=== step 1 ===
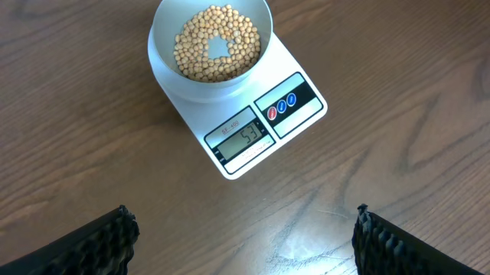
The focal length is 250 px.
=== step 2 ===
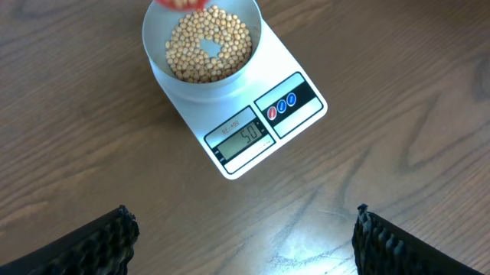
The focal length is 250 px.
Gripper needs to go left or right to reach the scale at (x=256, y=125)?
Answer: Right.
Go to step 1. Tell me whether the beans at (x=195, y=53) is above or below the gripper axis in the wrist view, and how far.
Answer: 3.5cm up.
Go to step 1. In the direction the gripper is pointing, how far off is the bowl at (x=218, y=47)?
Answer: 23.0cm.
